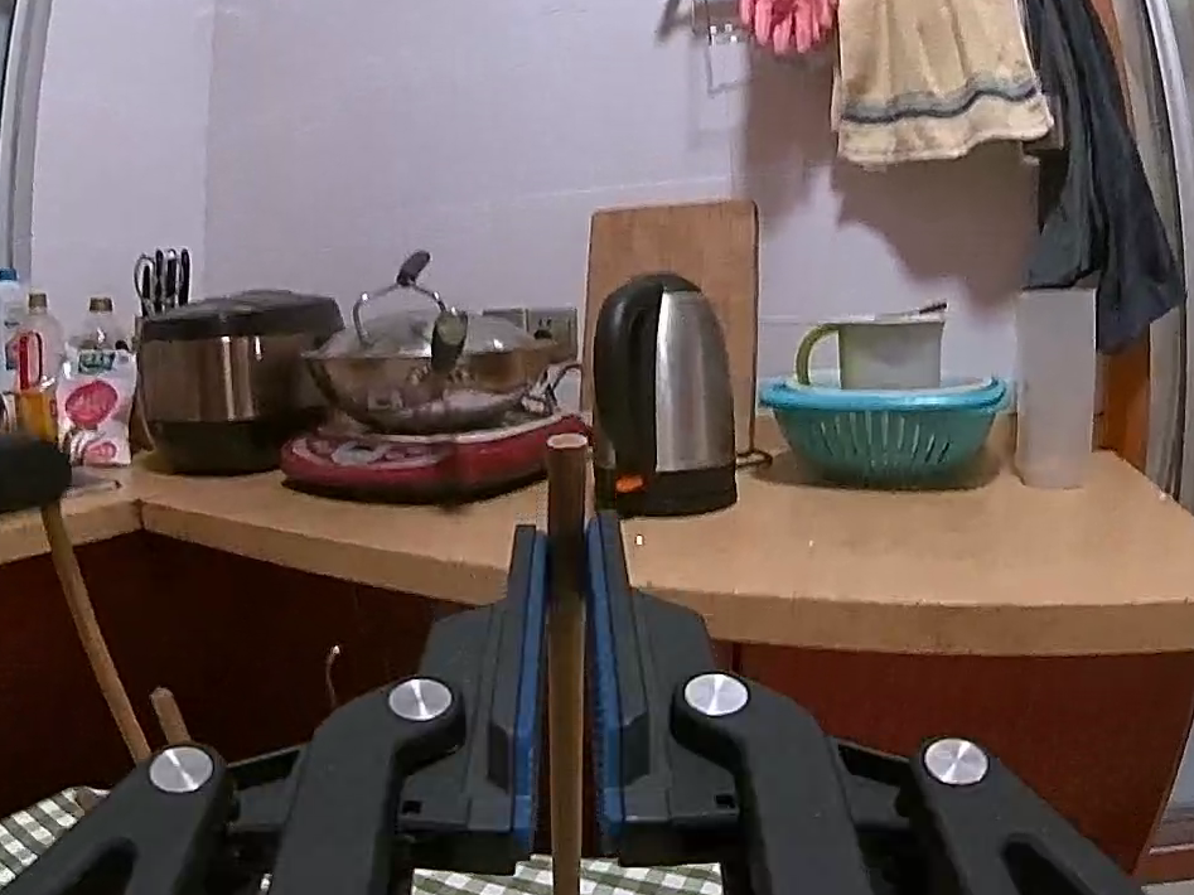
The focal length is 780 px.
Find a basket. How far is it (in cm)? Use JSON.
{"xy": [881, 440], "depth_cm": 75.7}
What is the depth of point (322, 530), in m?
0.728
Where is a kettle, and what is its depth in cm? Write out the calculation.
Position in the image: (665, 422)
Edge pixels: (594, 396), (732, 392)
Span in the image = sqrt((732 - 594)^2 + (396 - 392)^2) = 138 px
Actual span ≈ 14.1 cm
Distance = focal length * actual span / span in the image = 780 * 14.1 / 138 = 79.7 cm
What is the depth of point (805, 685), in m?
0.516
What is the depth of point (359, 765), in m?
0.068
